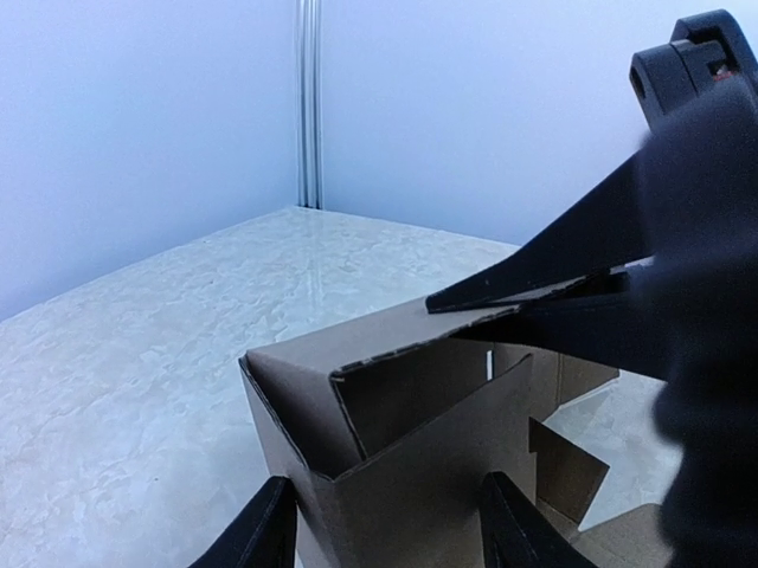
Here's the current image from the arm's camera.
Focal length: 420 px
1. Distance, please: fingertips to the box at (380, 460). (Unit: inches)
1
